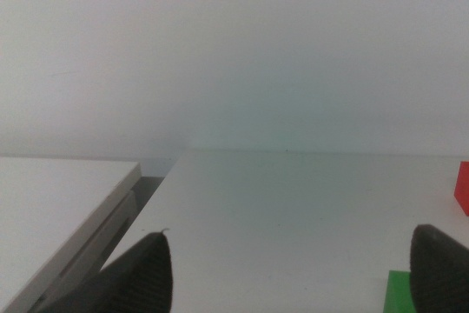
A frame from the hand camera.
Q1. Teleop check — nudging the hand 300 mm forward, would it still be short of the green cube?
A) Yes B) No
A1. B) No

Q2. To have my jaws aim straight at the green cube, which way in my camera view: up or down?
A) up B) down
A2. B) down

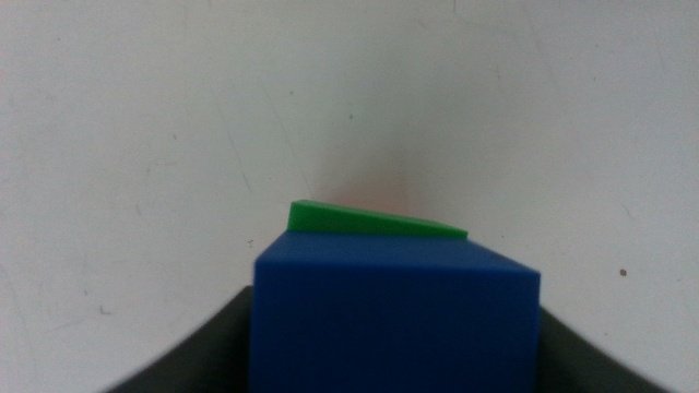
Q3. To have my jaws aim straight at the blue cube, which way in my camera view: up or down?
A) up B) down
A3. A) up

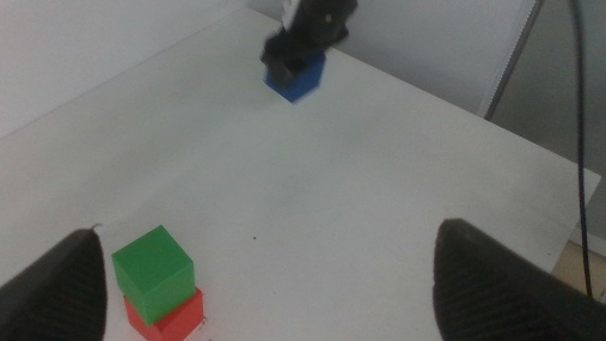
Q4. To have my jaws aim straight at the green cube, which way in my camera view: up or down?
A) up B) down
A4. B) down

